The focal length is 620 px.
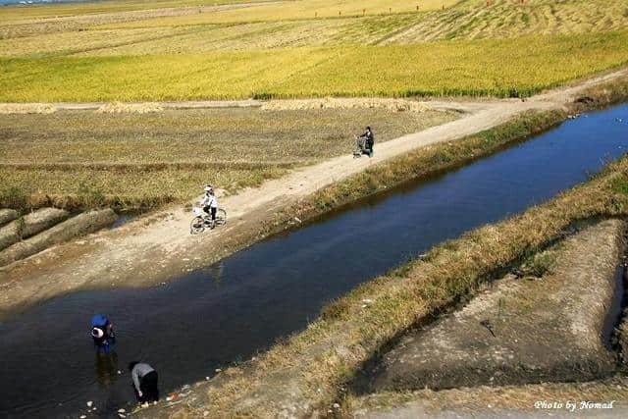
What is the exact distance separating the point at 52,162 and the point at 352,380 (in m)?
28.0

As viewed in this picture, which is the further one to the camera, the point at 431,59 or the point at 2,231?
the point at 431,59

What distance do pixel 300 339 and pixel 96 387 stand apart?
5.46m

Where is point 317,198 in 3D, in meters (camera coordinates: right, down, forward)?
(0.16, -0.49, 28.20)

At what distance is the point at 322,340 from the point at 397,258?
22.3 ft

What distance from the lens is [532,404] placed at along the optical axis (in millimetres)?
13977

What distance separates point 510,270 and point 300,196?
36.1ft

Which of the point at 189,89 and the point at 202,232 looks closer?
the point at 202,232

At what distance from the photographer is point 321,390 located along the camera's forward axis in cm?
1498

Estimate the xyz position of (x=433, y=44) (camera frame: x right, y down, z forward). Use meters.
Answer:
(14.22, -19.67, 73.75)

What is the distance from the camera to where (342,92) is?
166 ft

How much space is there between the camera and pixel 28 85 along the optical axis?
218 feet

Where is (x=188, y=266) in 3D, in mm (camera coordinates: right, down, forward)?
(-4525, 2058, 22359)

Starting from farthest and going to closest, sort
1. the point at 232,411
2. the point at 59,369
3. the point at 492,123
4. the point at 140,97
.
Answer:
the point at 140,97 > the point at 492,123 > the point at 59,369 > the point at 232,411

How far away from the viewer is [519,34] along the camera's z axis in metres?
77.2

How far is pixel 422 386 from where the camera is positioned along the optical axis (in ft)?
49.5

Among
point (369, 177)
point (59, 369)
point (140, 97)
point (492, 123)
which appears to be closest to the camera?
point (59, 369)

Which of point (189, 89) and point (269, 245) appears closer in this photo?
point (269, 245)

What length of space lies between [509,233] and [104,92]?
155 feet

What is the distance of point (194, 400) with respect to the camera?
586 inches

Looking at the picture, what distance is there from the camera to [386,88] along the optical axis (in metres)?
51.0

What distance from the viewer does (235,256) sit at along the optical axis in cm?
2350

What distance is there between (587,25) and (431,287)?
2800 inches
